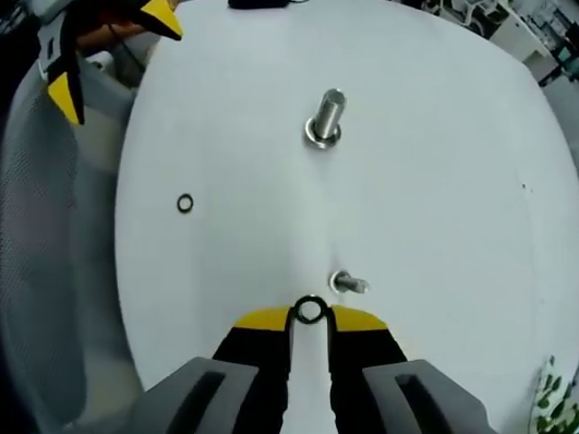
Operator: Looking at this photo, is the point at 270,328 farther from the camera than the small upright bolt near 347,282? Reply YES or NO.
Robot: NO.
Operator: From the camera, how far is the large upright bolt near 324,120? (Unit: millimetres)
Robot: Its depth is about 184 mm.
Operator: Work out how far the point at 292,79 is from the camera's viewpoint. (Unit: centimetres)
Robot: 24.2 cm, roughly.
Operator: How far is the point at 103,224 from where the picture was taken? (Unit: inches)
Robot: Roughly 7.8 in from the viewpoint.
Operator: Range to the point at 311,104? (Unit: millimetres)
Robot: 235 mm from the camera.
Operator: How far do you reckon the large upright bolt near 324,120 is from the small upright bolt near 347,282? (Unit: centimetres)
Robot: Looks like 13.6 cm.
